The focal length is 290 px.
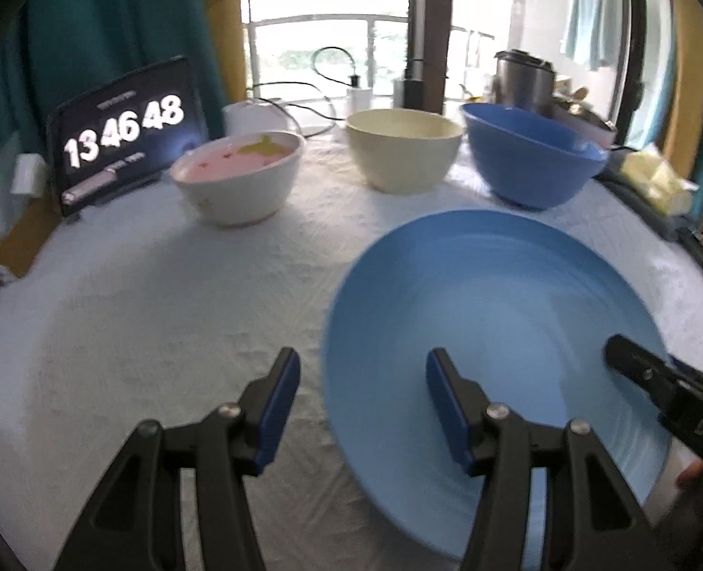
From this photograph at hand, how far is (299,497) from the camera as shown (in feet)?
0.328

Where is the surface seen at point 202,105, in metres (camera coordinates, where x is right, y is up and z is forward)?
(-0.225, 0.268, 0.335)

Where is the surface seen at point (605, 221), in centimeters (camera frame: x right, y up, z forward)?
(30.3, 7.6, 24.4)

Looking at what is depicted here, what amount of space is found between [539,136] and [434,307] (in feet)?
0.974

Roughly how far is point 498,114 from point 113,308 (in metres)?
0.436

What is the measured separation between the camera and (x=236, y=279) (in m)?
0.192

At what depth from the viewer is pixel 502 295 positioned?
153mm

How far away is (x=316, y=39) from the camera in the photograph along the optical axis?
1.351 meters

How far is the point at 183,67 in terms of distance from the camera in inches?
10.95

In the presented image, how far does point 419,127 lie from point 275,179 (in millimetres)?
187

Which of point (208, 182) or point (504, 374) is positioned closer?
point (504, 374)

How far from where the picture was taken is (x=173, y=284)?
186mm

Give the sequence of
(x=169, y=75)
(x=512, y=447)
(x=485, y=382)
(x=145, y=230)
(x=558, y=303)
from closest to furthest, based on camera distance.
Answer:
(x=512, y=447), (x=485, y=382), (x=558, y=303), (x=145, y=230), (x=169, y=75)

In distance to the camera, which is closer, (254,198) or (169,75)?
(254,198)

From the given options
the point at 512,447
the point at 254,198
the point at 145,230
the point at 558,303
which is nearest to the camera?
the point at 512,447

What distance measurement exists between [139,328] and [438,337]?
186 mm

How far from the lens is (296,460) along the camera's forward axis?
0.370 feet

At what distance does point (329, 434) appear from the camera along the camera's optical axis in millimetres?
122

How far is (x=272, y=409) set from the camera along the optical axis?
78 mm

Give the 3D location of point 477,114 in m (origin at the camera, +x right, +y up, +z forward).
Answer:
(0.142, 0.195, 0.268)

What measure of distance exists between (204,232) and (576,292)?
289 mm

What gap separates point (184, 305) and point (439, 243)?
17.0 cm
